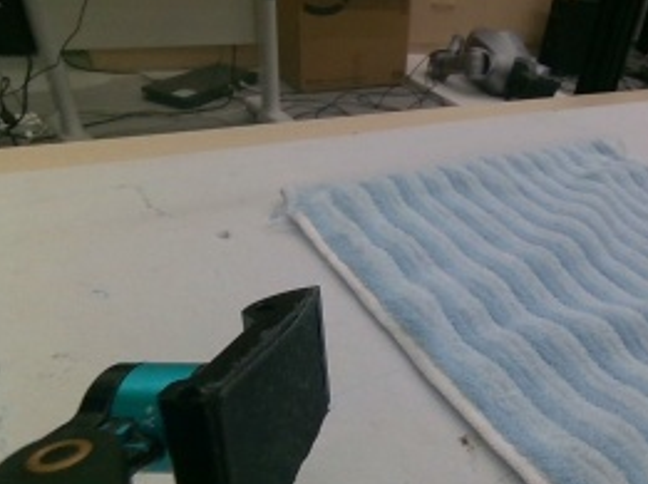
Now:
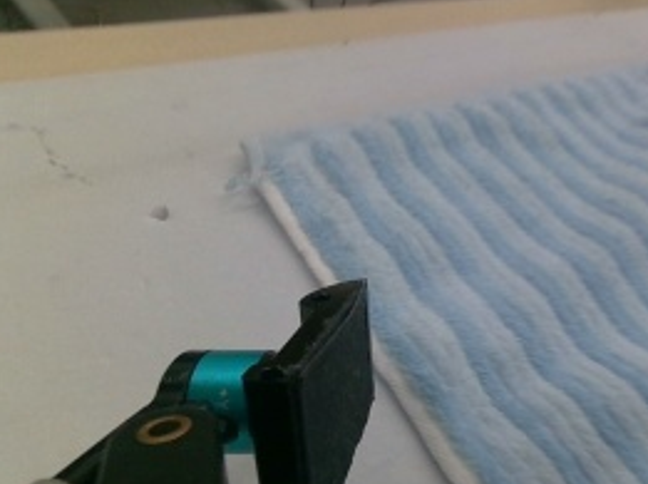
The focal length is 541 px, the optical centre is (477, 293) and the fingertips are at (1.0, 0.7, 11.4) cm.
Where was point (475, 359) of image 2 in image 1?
[450, 313]
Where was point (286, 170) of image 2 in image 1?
[313, 206]
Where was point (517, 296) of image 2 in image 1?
[483, 279]
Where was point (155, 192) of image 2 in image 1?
[219, 222]
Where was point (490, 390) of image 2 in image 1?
[461, 332]
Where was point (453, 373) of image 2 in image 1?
[433, 319]
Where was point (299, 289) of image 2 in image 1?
[321, 276]
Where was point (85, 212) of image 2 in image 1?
[172, 234]
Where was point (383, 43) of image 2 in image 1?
[383, 130]
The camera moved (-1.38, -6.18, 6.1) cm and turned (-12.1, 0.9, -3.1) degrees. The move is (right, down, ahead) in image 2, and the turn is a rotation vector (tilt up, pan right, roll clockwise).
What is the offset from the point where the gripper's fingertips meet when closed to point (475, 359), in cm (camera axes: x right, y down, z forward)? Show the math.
Match in image 1: (450, 313)
Lens distortion: small
Corrected for the turn = (450, 313) rotated by (12.1, -0.9, 3.1) degrees = (443, 196)
Parallax in y = 196 - 359 = -163 px
Pixels from centre = 196 - 293 = -97 px
Depth = (focal length × move down - pixels from centre × move ahead) / parallax = (541 × (-6.18) - (-97) × 6.1) / (-163) = (-3343.38 - (-591.7)) / (-163) = -2751.68 / (-163) = 16.9 cm
Right of the camera = (x - centre x) × depth / focal length = (475 - 477) × 16.9 / 541 = -0.1 cm
Down from the camera = (y - centre y) × depth / focal length = (359 - 293) × 16.9 / 541 = 2.1 cm
Offset = (right, down, depth) - fingertips = (-0.1, 2.1, 16.9) - (1.0, 0.7, 11.4) = (-1.1, 1.4, 5.5) cm
Would the fingertips close on that exact spot? no
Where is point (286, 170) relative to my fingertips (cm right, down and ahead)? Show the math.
Match in image 1: (313, 206)
Lens distortion: small
Corrected for the turn = (313, 206) rotated by (12.1, -0.9, 3.1) degrees = (302, 72)
Parallax in y = 72 - 170 = -98 px
Pixels from centre = 72 - 293 = -221 px
Depth = (focal length × move down - pixels from centre × move ahead) / parallax = (541 × (-6.18) - (-221) × 6.1) / (-98) = (-3343.38 - (-1348.1)) / (-98) = -1995.28 / (-98) = 20.4 cm
Right of the camera = (x - centre x) × depth / focal length = (286 - 477) × 20.4 / 541 = -7.2 cm
Down from the camera = (y - centre y) × depth / focal length = (170 - 293) × 20.4 / 541 = -4.6 cm
Offset = (right, down, depth) - fingertips = (-7.2, -4.6, 20.4) - (1.0, 0.7, 11.4) = (-8.2, -5.3, 9.0) cm
Would the fingertips close on that exact spot? no
